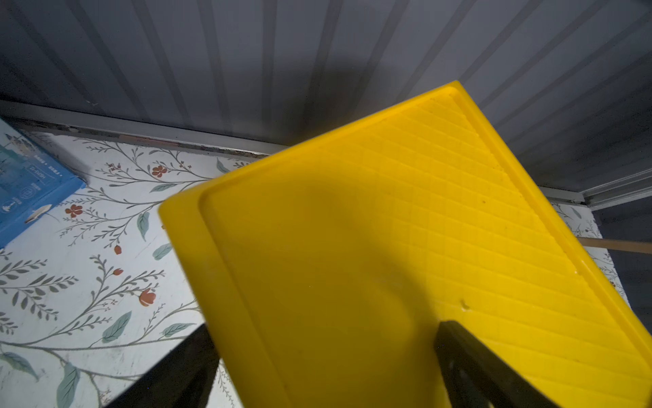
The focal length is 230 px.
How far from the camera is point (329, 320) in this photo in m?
0.087

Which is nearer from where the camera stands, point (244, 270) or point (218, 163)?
point (244, 270)

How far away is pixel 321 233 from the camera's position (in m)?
0.096

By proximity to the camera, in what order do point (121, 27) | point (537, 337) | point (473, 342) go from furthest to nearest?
point (121, 27) > point (537, 337) > point (473, 342)

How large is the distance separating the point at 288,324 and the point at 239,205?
46mm

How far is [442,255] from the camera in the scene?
10.9cm

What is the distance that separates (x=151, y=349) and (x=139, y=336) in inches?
0.75

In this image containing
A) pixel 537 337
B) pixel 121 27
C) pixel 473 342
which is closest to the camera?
pixel 473 342

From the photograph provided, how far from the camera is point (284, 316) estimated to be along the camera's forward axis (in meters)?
0.083

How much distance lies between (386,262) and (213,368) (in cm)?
8.2

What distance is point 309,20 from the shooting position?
0.216 m

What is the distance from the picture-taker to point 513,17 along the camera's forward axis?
0.213 m

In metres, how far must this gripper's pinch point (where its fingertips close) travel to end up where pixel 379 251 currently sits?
0.039

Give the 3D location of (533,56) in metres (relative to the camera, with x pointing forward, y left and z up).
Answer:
(0.247, -0.226, 0.149)

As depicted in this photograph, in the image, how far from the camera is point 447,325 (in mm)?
89

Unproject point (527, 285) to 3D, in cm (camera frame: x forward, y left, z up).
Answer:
(11.8, -10.4, -3.9)

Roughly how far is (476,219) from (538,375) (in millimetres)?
70

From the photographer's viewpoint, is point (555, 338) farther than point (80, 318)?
No

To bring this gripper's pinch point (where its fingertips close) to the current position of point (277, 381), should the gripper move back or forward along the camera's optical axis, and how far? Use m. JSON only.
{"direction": "back", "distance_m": 0.020}

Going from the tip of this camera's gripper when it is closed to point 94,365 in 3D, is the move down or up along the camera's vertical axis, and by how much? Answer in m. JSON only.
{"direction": "down", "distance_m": 0.099}

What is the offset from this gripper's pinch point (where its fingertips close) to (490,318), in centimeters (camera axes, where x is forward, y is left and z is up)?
(1.1, -7.7, 0.1)

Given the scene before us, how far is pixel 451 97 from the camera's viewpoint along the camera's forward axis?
0.147 metres

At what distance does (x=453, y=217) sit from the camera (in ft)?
0.388

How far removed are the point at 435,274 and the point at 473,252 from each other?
0.088 ft

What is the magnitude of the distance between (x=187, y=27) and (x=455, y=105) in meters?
0.250

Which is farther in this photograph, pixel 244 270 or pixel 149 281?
pixel 149 281

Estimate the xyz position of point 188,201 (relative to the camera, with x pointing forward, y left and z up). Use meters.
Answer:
(0.083, 0.050, 0.001)
